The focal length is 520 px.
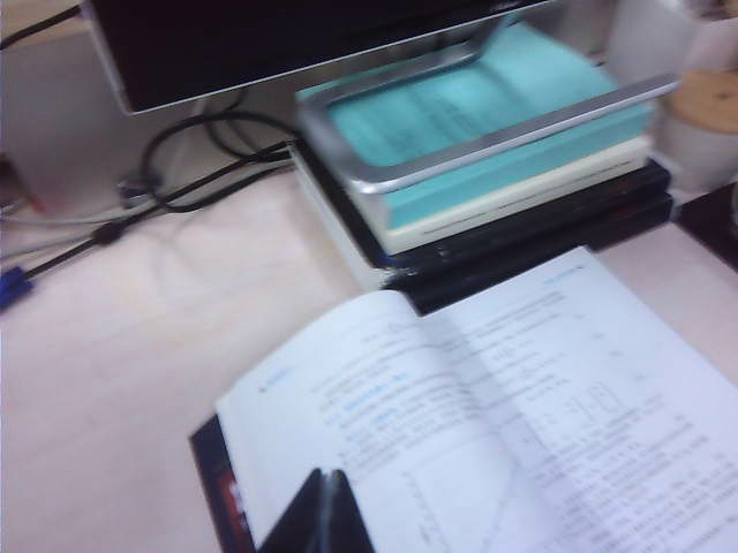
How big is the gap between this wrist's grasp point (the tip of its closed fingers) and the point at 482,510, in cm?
18.6

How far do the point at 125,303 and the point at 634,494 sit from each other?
1.303ft

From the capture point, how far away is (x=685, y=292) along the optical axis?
42.9 cm

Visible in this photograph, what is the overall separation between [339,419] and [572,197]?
0.273 metres

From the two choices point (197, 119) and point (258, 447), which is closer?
point (258, 447)

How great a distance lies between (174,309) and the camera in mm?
431

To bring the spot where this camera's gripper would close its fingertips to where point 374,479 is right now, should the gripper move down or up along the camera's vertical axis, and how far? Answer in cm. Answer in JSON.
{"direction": "down", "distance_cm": 6.7}

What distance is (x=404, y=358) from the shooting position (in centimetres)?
31.1

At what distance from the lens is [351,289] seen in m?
0.440

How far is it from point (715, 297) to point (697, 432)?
14.1 centimetres

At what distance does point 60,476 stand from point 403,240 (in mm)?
279

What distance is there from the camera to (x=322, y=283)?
0.445 metres

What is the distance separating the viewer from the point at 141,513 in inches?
12.75

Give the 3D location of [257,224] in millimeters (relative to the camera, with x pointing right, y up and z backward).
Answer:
(-115, 51, -498)

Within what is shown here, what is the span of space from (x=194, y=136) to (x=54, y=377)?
0.242 meters

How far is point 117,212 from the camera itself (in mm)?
503

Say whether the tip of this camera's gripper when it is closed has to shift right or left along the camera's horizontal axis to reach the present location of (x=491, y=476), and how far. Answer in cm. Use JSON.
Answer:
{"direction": "right", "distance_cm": 6.7}

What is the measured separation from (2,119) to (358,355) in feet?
1.169

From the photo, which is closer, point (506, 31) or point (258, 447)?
point (258, 447)

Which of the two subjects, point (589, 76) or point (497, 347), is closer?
point (497, 347)

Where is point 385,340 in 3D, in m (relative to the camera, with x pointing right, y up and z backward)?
(0.004, -0.038, -0.320)

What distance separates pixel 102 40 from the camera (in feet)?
0.904

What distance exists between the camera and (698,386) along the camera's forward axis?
0.355m

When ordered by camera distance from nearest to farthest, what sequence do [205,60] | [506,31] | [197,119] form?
[205,60] → [197,119] → [506,31]

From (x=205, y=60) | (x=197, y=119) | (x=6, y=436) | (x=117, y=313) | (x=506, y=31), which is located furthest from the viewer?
(x=506, y=31)

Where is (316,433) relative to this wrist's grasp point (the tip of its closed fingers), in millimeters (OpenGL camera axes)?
(-27, -52, -206)

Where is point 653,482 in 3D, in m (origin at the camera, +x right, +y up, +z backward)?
(0.163, -0.122, -0.313)
